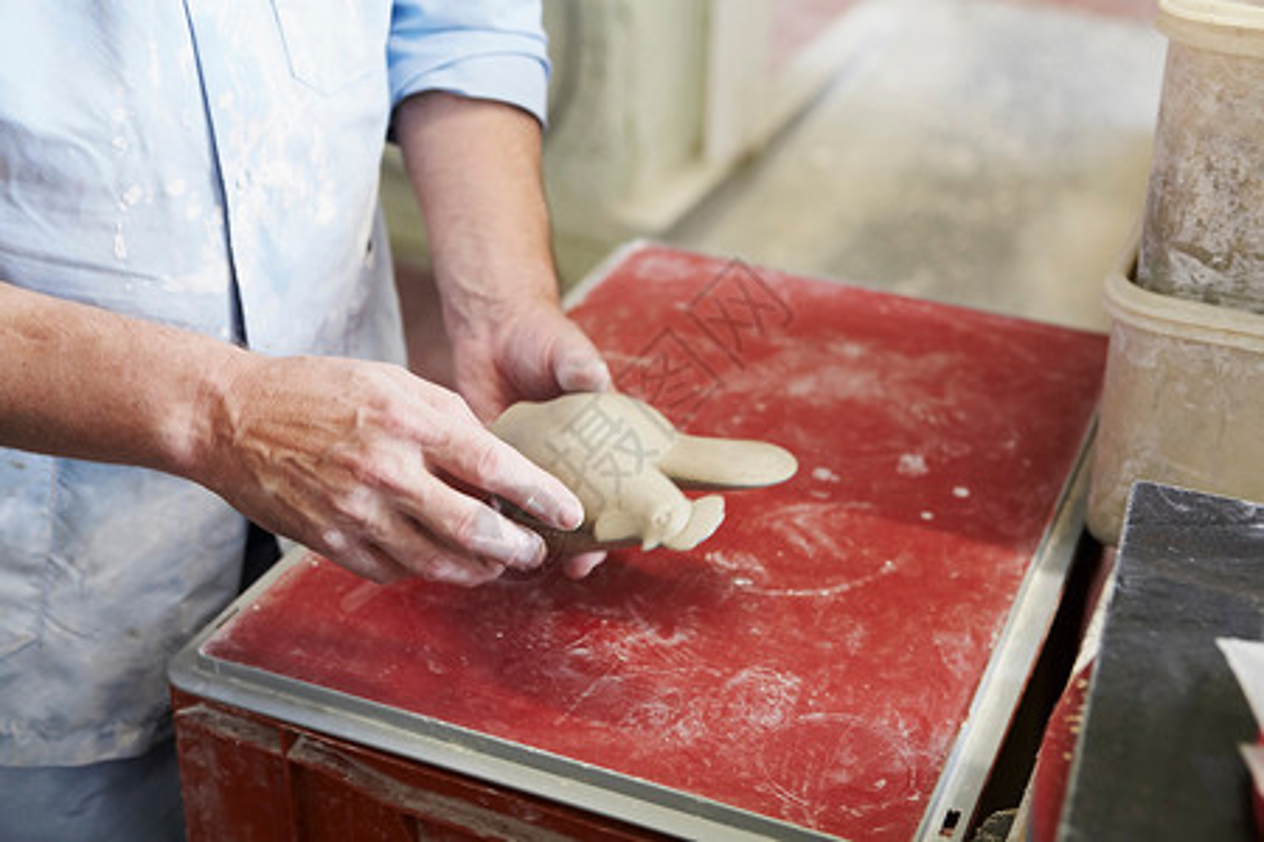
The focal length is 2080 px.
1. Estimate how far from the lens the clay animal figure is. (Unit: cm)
96.7cm.
